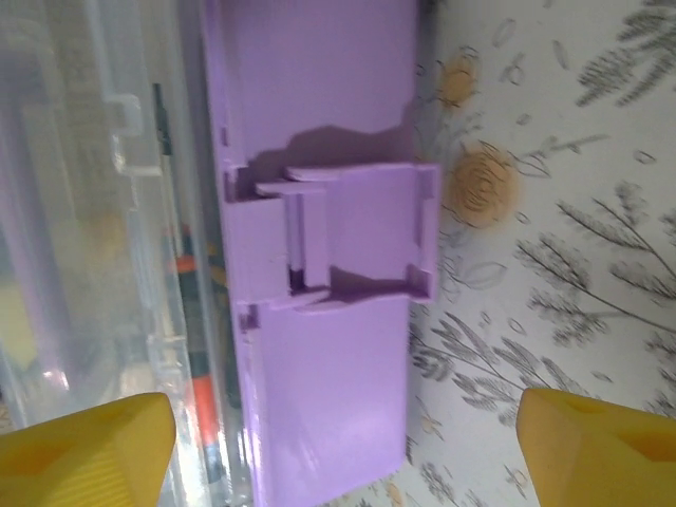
Question: The spot at (613, 219) closer than the spot at (394, 219)? (Y/N)
Answer: Y.

Question: How far does the camera sit from the spot at (264, 154) in inches? Leave out the unit.
Answer: 5.1

Question: Which object lies further away from the lens, the spot at (454, 217) or the spot at (546, 310)?
Answer: spot at (454, 217)

Question: Distance of the spot at (549, 336) from the lens in inches? Leave out the unit.
Answer: 5.0

